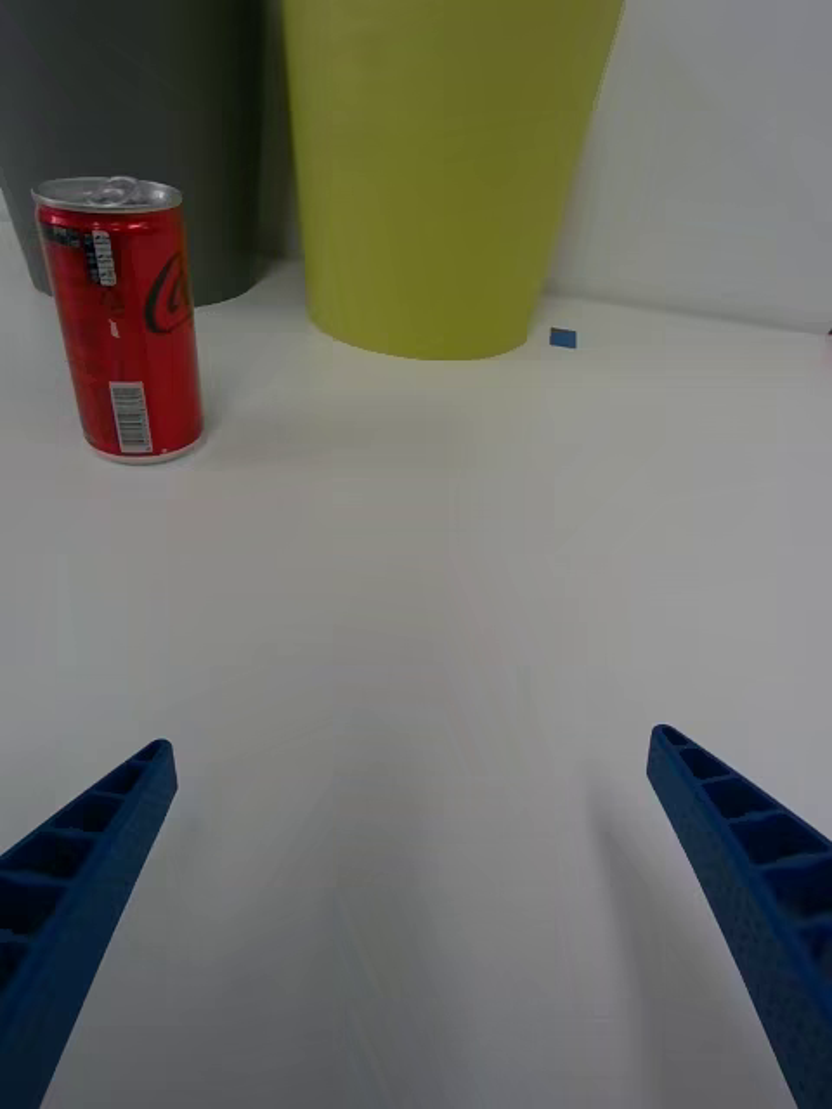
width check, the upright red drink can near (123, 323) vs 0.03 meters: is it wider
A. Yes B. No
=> A
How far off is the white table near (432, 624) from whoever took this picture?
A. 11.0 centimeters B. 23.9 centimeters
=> B
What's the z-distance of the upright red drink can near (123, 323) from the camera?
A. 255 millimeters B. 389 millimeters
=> A
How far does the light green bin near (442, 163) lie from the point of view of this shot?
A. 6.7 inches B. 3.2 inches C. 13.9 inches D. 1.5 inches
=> C
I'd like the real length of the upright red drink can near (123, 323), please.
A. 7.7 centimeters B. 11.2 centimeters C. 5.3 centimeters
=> B
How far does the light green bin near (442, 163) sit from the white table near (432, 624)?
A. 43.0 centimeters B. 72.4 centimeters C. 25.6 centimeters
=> C
